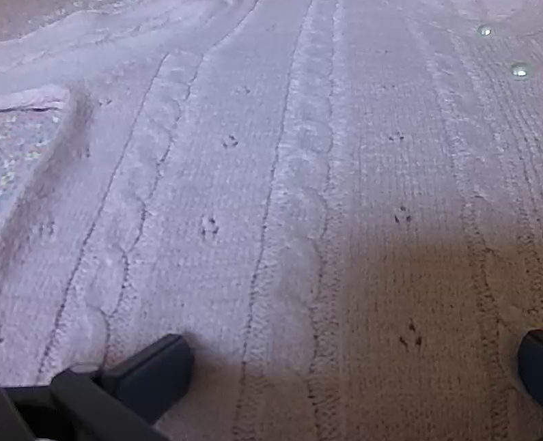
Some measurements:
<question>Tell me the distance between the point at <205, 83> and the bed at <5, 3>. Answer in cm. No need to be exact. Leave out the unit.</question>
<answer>44</answer>
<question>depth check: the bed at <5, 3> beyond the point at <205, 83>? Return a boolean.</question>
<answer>true</answer>
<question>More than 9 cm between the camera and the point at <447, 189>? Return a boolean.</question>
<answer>true</answer>
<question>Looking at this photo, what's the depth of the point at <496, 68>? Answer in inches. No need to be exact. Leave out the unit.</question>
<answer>11</answer>
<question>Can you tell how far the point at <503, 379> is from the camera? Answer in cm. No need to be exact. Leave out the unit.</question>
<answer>13</answer>
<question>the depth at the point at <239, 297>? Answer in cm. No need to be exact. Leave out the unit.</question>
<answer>17</answer>
